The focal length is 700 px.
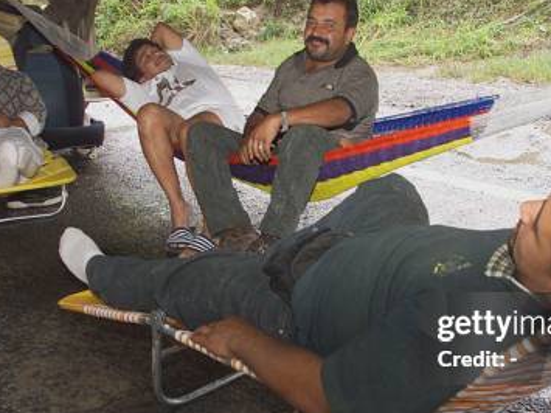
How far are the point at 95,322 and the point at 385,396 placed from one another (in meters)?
1.60

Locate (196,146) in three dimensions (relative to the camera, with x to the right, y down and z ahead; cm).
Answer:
(-34, -26, 309)

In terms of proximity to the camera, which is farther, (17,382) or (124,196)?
(124,196)

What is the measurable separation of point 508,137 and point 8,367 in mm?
4195

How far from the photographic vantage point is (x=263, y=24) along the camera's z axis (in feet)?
42.2

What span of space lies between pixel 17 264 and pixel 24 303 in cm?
43

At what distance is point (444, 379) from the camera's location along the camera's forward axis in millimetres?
1253

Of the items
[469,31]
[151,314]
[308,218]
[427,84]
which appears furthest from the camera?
[469,31]

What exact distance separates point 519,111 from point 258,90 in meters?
5.04

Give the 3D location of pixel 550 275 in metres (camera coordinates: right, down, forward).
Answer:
(0.51, 0.13, 1.26)

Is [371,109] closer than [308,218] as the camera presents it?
Yes

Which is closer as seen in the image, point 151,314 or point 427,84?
point 151,314

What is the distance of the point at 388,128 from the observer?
3325 millimetres

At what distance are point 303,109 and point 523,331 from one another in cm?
193

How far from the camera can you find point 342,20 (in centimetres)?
317

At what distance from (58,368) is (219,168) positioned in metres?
1.13

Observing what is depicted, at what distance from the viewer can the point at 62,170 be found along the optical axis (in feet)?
12.3

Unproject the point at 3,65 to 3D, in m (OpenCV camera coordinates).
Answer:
(-1.68, -0.87, 4.57)

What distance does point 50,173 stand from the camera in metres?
3.75

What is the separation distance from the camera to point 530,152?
491 centimetres

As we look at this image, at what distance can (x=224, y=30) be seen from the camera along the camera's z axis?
12682 mm

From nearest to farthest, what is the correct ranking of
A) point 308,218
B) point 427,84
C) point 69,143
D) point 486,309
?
1. point 486,309
2. point 308,218
3. point 69,143
4. point 427,84

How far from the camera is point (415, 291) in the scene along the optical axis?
1.32m
